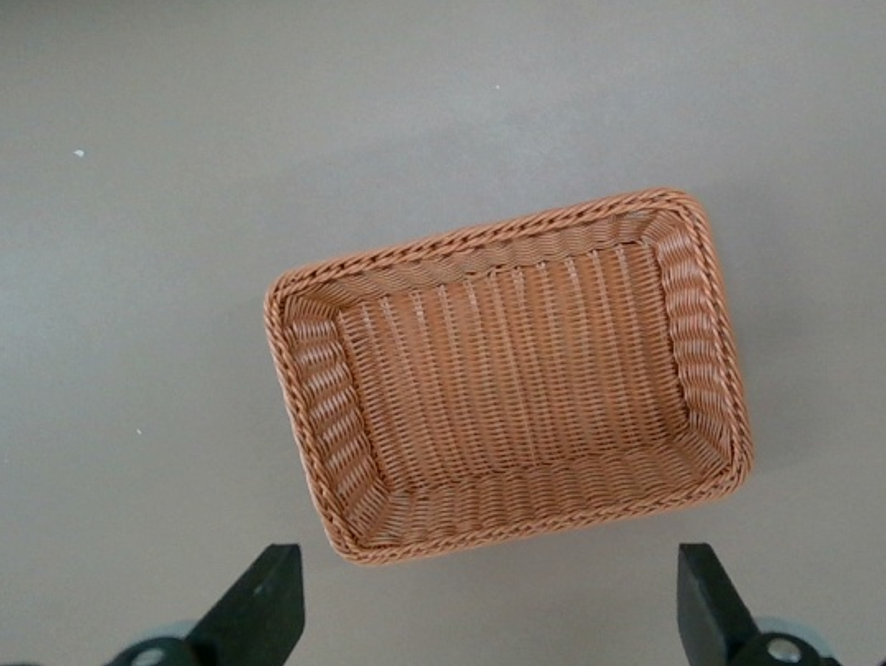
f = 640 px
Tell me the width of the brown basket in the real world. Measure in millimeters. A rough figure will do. approximately 237 mm
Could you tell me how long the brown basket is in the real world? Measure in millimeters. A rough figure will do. approximately 340 mm
